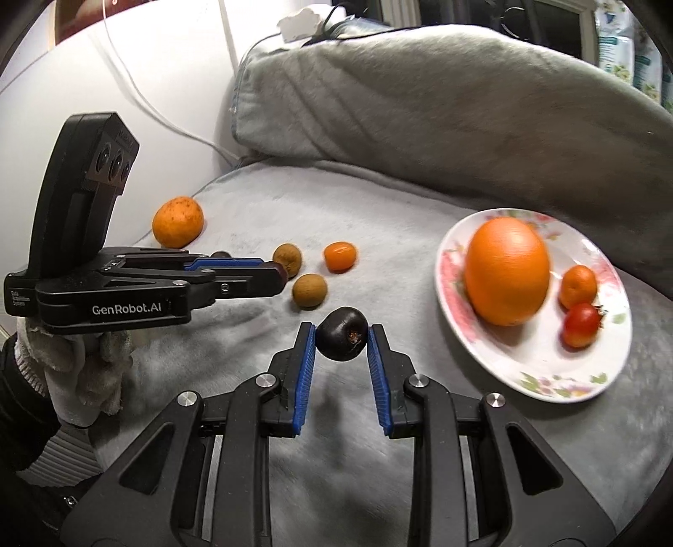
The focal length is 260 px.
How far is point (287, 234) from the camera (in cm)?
26.7
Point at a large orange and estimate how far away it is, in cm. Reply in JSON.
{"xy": [508, 257], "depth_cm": 12.6}
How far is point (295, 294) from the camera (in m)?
0.19
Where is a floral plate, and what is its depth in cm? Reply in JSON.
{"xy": [529, 357], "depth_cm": 13.1}
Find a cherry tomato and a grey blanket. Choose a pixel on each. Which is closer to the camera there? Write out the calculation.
Cherry tomato: pixel (340, 255), depth ≈ 21.2 cm
Grey blanket: pixel (340, 481), depth ≈ 10.2 cm
Comparison: 10.2 < 21.2
Closer: grey blanket
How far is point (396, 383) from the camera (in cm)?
7.8
